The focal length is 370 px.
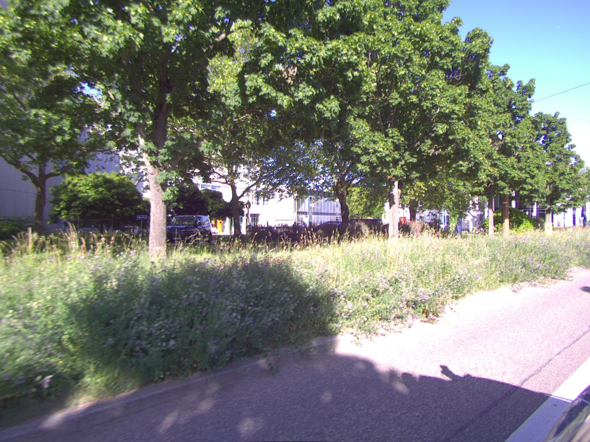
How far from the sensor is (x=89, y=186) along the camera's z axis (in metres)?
28.4

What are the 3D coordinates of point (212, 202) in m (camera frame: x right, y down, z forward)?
(-8.49, -1.88, 37.96)

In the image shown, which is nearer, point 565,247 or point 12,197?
point 565,247

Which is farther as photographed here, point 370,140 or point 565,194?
point 565,194

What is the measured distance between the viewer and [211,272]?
236 inches

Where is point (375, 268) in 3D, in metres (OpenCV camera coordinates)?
(1.30, 0.74, 5.88)

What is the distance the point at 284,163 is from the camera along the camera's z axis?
979 inches

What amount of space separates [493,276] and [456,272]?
1374 millimetres

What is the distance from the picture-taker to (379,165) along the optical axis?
1549cm

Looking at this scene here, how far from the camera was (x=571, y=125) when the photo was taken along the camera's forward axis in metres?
32.7

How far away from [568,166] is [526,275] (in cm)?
3088

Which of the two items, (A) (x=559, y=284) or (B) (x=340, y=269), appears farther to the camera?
(A) (x=559, y=284)

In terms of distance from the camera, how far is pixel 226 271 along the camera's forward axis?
20.4 feet

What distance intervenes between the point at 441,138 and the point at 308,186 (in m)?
21.1

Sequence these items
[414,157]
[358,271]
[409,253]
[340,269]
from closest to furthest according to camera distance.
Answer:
[340,269] → [358,271] → [409,253] → [414,157]

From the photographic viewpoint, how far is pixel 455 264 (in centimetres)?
706

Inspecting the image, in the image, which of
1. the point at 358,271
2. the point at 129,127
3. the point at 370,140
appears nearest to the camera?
the point at 358,271

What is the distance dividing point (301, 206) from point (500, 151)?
46.3 meters

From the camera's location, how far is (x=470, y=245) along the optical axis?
8592 millimetres

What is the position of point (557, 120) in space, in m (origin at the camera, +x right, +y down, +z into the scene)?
(23.67, -8.75, 32.96)

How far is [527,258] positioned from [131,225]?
17914 mm

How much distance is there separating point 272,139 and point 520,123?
18.4m

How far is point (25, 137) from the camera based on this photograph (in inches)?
386
